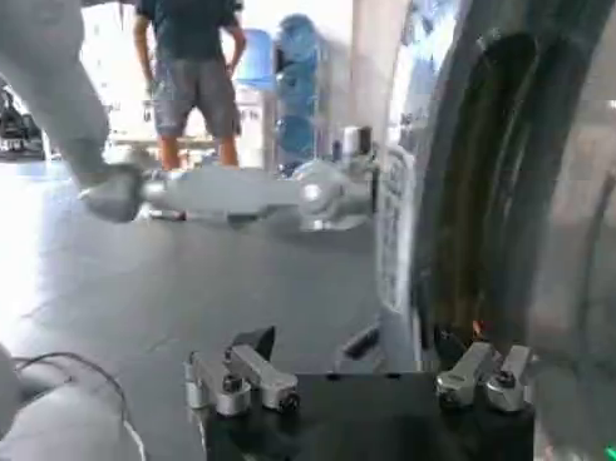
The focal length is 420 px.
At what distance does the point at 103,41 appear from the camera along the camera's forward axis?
3.320m

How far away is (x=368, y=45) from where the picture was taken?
371.4 cm

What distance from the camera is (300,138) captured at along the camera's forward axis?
3.717 meters

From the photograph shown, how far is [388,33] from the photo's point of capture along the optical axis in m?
3.647

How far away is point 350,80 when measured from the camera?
3827mm

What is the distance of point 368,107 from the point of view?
12.633 feet

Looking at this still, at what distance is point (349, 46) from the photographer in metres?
3.753

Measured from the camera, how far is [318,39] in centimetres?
361.7

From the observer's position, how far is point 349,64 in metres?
3.793
